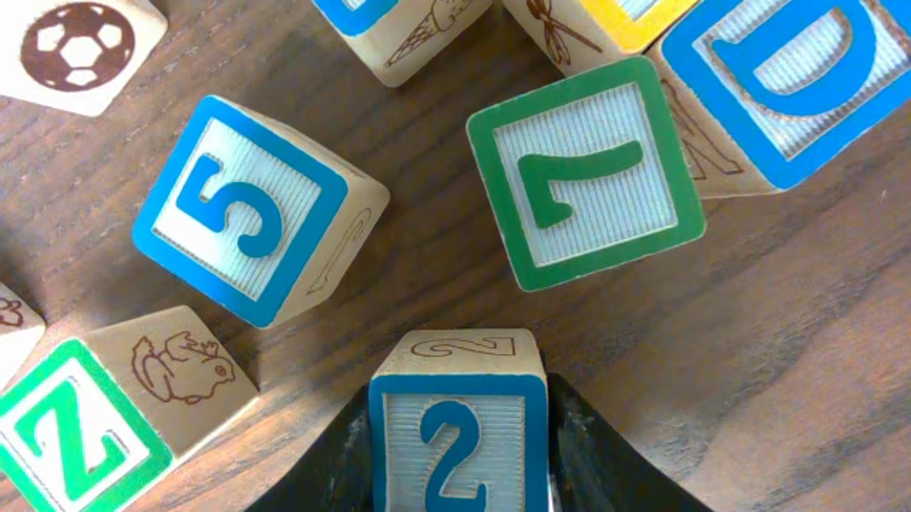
Sideways distance, fingertips to the block at <595, 205>? No need to be exact.
0.02 m to the right

Determine the vertical component, in the gripper camera image, of the block at <595, 205>'s offset from the gripper's pointing line. No need to be exact.
0.05 m up

How far is the cube at <457, 400> from me, looking through this camera? No need to be exact.
~0.08 m

How far off is the block at <595, 205> from whoever took this picture? No need to be exact.
~0.07 m

